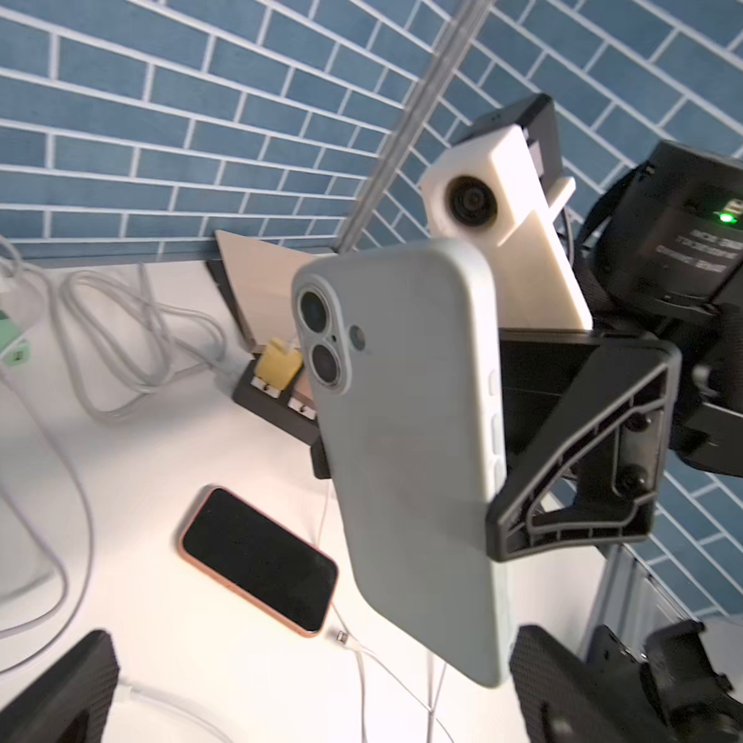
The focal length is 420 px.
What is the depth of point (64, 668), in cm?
7.4
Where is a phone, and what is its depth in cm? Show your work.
Pixel: (234, 543)
Edge pixels: (193, 517), (329, 605)
Span in pixels = sqrt((329 - 193)^2 + (605 - 517)^2) = 162 px
True span ≈ 14.7 cm
Depth = focal length * true span / span in pixels = 420 * 14.7 / 162 = 38.1 cm
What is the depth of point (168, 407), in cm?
44.0
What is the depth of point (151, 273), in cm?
54.4
